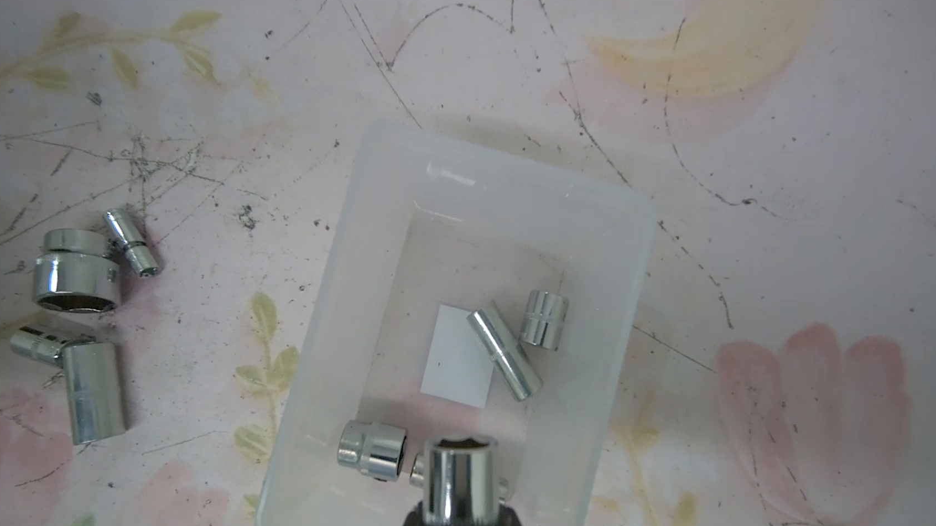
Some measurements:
If the stubby socket at pixel <374, 455> were slid to the short socket at pixel <545, 317>, which way would it move in the image, down or up?
up

If the gripper picked up the white label, would it bring it closer to the camera or farther from the camera to place it at the shiny steel socket at pixel <459, 480>?
closer

To get to the shiny steel socket at pixel <459, 480>, which way along the depth axis does the short socket at pixel <545, 317> move, closer to the camera or farther from it?
closer

If the robot picked up the short socket at pixel <545, 317>, would it need to carry it left or right to reach the stubby socket at pixel <374, 455>?
left

